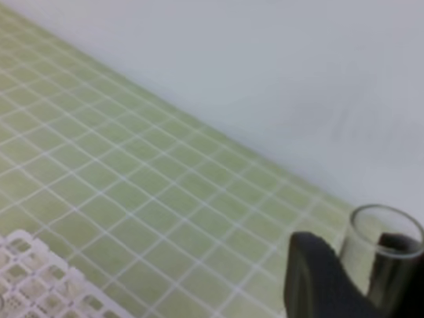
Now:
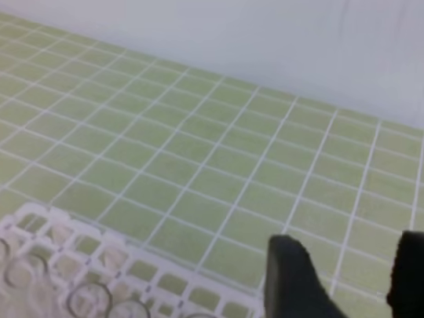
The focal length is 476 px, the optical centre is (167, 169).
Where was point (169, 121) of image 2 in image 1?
[169, 173]
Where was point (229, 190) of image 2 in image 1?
[199, 247]
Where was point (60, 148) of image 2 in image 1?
[70, 179]
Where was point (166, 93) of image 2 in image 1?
[175, 146]
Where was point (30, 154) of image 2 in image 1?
[45, 178]
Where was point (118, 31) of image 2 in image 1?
[151, 81]
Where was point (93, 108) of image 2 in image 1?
[109, 148]
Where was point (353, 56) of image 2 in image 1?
[342, 152]
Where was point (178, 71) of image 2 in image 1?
[193, 127]
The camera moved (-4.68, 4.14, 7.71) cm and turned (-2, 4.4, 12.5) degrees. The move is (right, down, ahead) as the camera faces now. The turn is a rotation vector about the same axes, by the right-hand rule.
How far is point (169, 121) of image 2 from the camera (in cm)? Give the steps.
Same point in image 1: (169, 173)
Lens distortion: small
Corrected for the turn = (169, 173) rotated by (2, -4.4, -12.5) degrees = (132, 160)
Parallax in y = 160 - 121 = 39 px
Pixels from centre = 160 - 169 = -9 px
Depth = (focal length * move down - pixels from centre * move ahead) / parallax = (476 * 4.14 - (-9) * 7.71) / 39 = (1970.64 - (-69.39)) / 39 = 2040.03 / 39 = 52.3 cm
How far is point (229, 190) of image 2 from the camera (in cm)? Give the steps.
Same point in image 1: (199, 247)
Lens distortion: small
Corrected for the turn = (199, 247) rotated by (2, -4.4, -12.5) degrees = (177, 225)
Parallax in x = 177 - 229 = -52 px
Pixels from centre = 177 - 167 = 10 px
Depth = (focal length * move right - pixels from centre * move ahead) / parallax = (476 * (-4.68) - 10 * 7.71) / (-52) = (-2227.68 - 77.1) / (-52) = -2304.78 / (-52) = 44.3 cm
